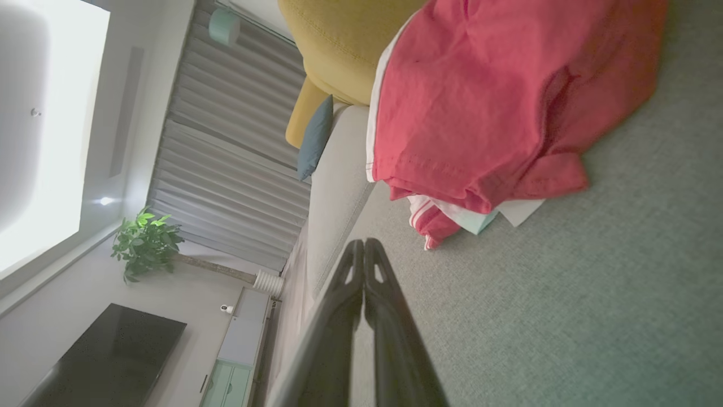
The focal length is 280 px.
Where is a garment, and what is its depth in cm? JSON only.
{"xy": [486, 113], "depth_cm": 16.4}
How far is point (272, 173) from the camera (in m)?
3.872
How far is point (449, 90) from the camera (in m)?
0.181
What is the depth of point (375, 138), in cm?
24.4
